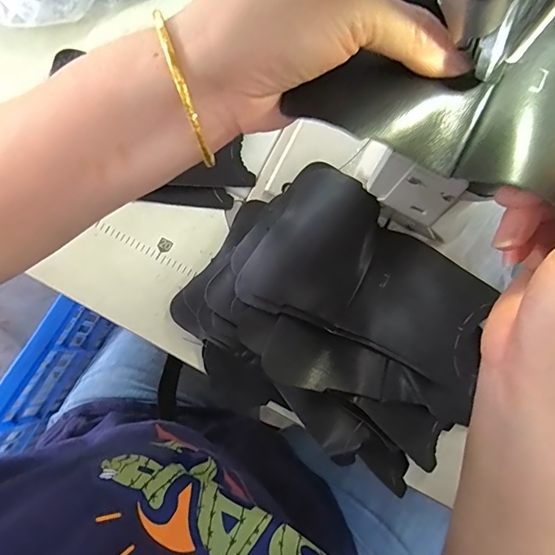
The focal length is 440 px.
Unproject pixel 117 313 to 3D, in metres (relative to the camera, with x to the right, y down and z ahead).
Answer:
(-0.131, 0.030, 0.361)

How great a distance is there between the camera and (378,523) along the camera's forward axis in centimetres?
43.5

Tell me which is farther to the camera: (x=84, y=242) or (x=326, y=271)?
(x=84, y=242)

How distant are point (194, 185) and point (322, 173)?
0.360 feet

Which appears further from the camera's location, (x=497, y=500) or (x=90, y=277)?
(x=90, y=277)

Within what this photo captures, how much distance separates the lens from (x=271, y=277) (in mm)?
318

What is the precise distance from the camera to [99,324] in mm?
660

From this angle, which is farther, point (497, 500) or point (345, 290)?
point (345, 290)

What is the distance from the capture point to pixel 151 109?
0.582 ft

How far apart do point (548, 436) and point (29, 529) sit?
208 millimetres

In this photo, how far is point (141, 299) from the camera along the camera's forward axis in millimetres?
360

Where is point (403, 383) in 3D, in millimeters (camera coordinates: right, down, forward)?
(86, 72, 300)

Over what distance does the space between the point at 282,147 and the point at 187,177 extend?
0.08 metres

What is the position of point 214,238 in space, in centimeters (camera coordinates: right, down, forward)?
(-5.2, -3.2, 36.6)

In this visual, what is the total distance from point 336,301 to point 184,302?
12.3 centimetres

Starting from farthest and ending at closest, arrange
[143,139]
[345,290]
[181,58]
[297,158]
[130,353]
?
[130,353], [297,158], [345,290], [143,139], [181,58]

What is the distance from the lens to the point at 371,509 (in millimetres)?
441

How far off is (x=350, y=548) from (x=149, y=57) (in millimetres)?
442

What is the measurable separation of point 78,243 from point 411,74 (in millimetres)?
296

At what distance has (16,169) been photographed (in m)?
0.20

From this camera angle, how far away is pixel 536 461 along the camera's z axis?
18.5 centimetres

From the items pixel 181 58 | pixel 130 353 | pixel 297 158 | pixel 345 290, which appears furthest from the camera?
pixel 130 353

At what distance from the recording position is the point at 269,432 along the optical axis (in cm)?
47.3
